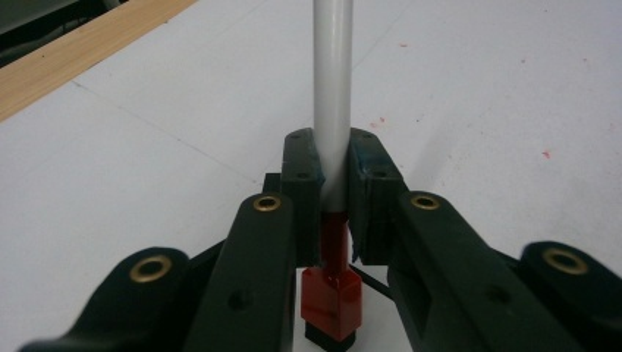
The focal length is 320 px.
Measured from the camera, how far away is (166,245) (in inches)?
5.29

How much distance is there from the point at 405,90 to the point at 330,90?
0.393ft

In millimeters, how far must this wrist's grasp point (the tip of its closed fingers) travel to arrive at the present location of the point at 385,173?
32

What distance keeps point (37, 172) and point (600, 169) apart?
0.274 meters

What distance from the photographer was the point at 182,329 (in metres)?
0.056

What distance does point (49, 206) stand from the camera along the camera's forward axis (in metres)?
0.149

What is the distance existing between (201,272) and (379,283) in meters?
0.073

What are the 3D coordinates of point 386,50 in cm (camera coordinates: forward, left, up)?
(20.8, -4.9, 8.2)

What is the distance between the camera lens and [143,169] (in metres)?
0.159

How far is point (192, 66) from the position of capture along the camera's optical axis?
0.206 meters

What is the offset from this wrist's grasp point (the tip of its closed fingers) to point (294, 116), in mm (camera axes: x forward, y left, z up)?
(68, 14, 28)

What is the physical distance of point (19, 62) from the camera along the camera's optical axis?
0.822ft

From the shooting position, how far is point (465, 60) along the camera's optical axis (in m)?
0.198

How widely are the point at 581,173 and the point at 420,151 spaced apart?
7.3cm

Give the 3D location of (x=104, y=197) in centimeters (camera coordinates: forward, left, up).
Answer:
(15.0, 9.8, -1.0)

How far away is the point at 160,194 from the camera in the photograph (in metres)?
0.150

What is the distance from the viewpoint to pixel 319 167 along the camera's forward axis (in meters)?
0.085

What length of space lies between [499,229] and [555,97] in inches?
3.83

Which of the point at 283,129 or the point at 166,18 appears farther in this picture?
the point at 166,18

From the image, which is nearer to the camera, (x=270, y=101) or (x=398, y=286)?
(x=398, y=286)

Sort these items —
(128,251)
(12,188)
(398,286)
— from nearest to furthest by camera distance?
(398,286), (128,251), (12,188)

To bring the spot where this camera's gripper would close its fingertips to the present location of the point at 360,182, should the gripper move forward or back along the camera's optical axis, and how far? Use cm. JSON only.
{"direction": "back", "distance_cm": 2.7}

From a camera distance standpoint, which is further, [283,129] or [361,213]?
[283,129]

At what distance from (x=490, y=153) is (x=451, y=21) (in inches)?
4.78

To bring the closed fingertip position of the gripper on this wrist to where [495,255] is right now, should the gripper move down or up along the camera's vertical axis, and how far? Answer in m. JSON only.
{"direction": "down", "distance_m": 0.019}

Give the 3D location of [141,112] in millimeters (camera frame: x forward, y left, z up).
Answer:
(183, 98, 37)

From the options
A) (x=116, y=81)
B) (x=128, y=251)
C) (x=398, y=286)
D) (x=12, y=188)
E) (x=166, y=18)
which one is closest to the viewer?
(x=398, y=286)
